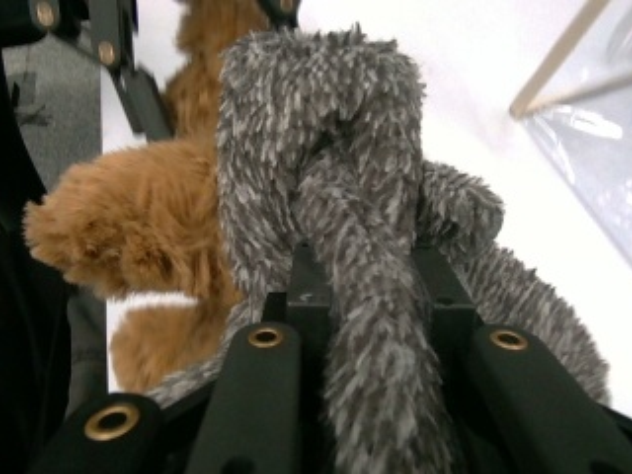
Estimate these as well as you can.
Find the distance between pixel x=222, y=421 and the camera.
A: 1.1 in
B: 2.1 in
B: 2.1 in
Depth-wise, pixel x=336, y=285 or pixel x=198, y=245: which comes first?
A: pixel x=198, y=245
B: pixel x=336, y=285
B: pixel x=336, y=285
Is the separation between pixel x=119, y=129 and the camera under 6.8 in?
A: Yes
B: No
B: No
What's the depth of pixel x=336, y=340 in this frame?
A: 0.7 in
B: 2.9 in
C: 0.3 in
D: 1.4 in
B: 2.9 in
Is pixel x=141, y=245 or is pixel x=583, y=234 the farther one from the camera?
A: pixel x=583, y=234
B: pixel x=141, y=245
A: pixel x=583, y=234
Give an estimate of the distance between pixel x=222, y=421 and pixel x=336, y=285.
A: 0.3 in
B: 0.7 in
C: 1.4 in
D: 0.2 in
C: 1.4 in
